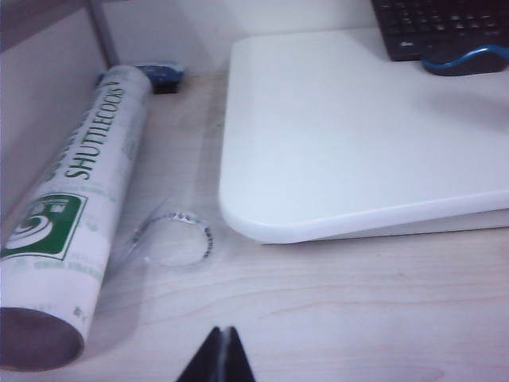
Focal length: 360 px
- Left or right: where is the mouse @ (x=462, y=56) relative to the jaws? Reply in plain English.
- With the gripper as reference, the mouse @ (x=462, y=56) sits to the right.
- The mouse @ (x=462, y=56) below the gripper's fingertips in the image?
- No.
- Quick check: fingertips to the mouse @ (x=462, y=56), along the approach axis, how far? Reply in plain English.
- The fingertips would come level with the mouse @ (x=462, y=56) after a forward move of 36.3cm.
